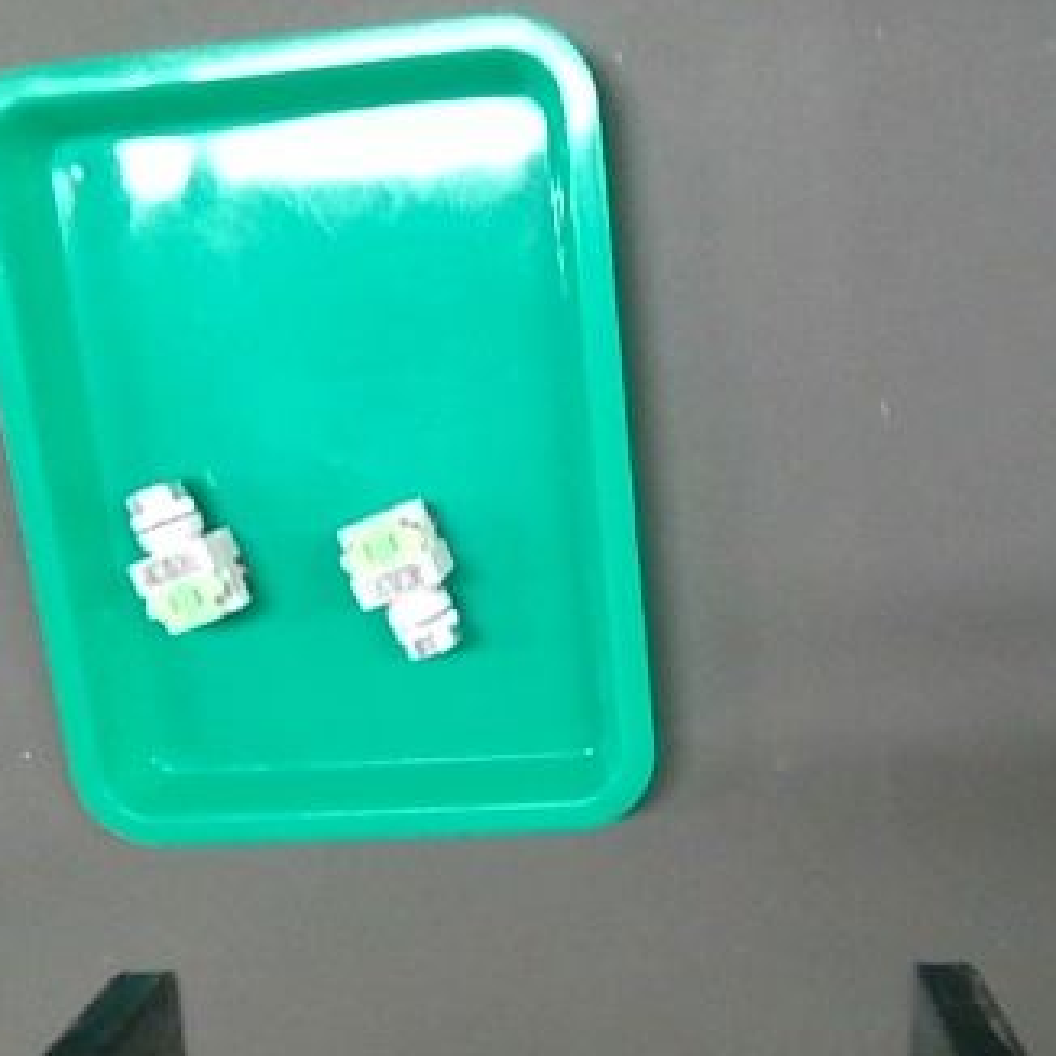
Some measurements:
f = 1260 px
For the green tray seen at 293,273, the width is 26.1 centimetres.
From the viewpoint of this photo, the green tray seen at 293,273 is 52.7 centimetres away.
